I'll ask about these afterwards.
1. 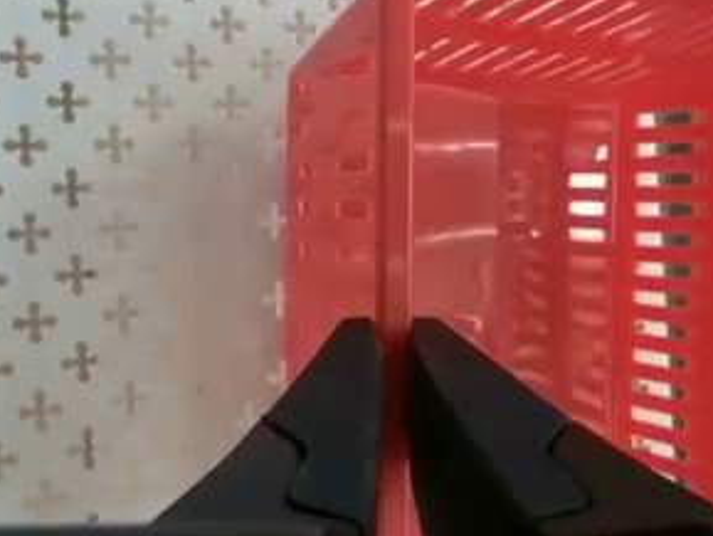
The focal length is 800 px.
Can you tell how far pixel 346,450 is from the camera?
7 cm.

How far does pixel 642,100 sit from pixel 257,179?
10 cm.

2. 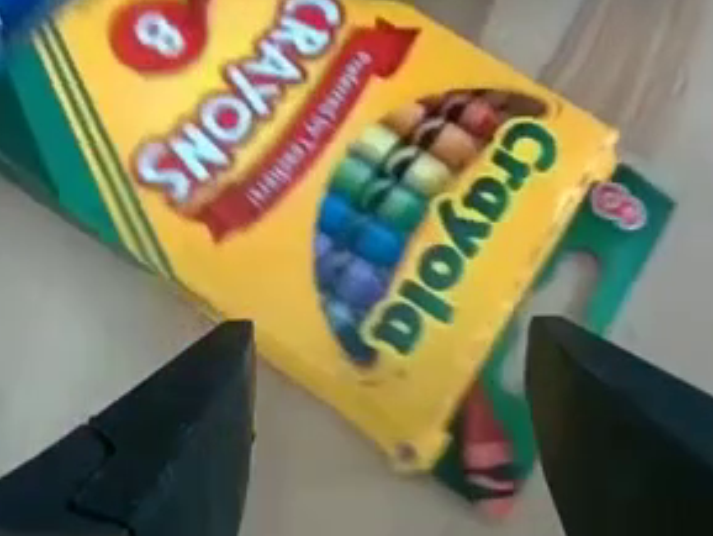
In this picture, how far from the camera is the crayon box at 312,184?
14 cm.

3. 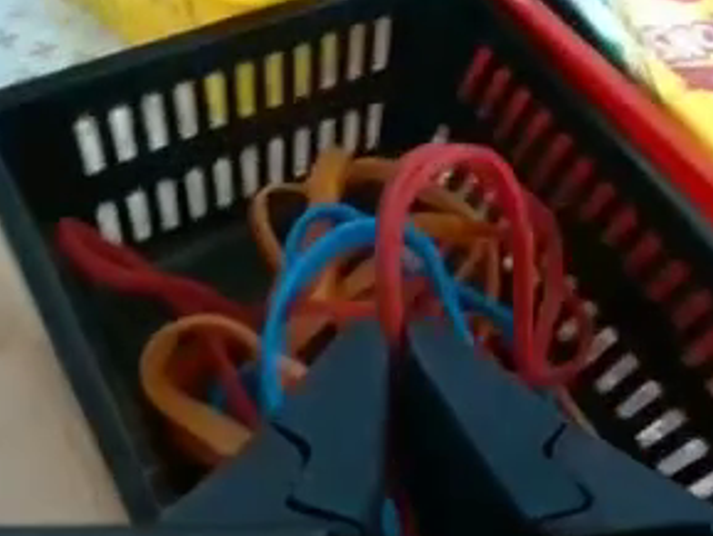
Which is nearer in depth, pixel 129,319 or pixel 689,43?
Pixel 129,319.

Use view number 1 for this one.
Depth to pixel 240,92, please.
22 cm.

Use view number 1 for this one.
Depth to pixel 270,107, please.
23 cm.

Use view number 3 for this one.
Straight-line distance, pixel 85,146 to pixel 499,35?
9 cm.

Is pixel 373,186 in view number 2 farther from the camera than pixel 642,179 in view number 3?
Nope.

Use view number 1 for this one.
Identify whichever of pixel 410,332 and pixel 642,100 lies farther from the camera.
Pixel 642,100.

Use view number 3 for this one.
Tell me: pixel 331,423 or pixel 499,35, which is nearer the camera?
Pixel 331,423.

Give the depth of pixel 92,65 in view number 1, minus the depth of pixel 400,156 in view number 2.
6 cm.

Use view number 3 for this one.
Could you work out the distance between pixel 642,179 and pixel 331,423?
11 cm.

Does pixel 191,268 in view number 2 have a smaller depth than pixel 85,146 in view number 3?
Yep.

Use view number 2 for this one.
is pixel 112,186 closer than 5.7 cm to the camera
Nope.

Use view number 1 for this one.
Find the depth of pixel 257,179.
22 cm.

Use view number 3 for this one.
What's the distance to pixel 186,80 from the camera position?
16 cm.

